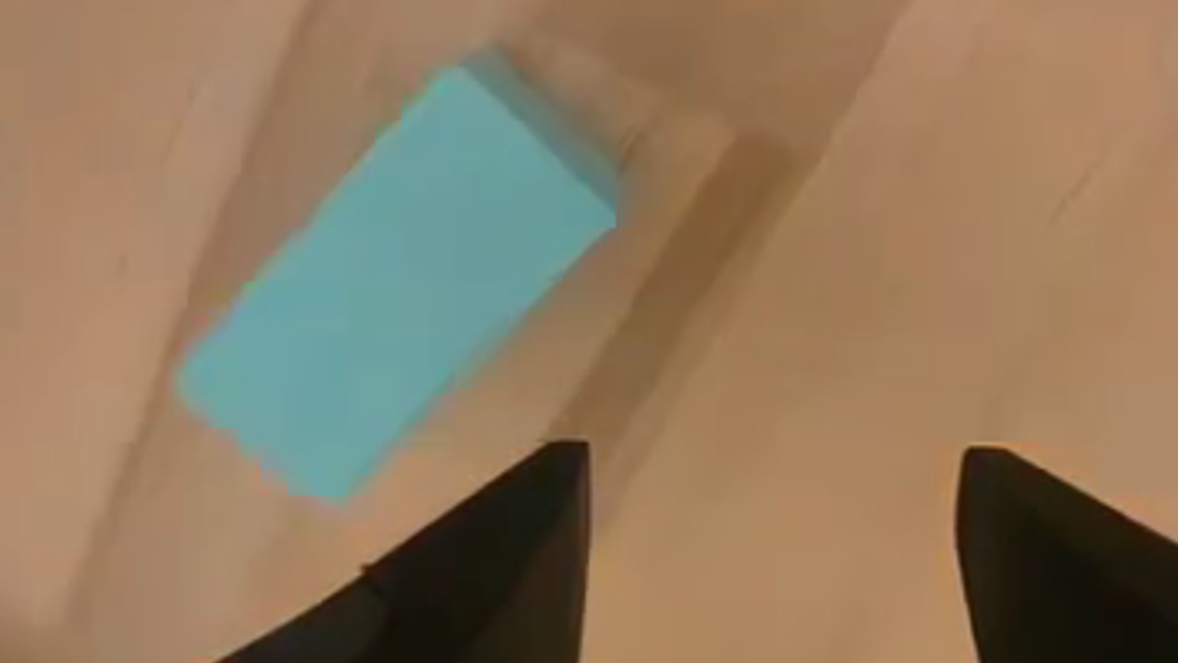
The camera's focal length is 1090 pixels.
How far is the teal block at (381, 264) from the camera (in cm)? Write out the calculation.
Actual span ≈ 3.1 cm
Edges: (319, 205), (482, 359)
Span in the image = √((482 − 319)² + (359 − 205)²) = 224 px
Distance = focal length × actual span ÷ span in the image = 1090 × 3.1 ÷ 224 = 15.1 cm
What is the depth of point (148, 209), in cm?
17.7
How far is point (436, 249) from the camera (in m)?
0.150
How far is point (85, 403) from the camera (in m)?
0.185
